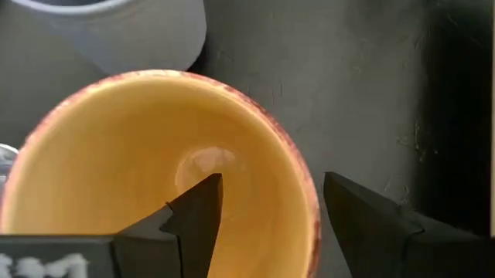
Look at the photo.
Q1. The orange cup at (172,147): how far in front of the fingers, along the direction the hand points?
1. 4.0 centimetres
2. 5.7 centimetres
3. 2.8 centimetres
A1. 3

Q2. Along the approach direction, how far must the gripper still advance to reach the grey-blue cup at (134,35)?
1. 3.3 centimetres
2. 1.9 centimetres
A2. 1

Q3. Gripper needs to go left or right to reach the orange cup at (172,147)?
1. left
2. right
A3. 1

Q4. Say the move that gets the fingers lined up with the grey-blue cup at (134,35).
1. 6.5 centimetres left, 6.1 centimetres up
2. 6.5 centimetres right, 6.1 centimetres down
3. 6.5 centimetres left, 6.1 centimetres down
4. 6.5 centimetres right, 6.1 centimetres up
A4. 1

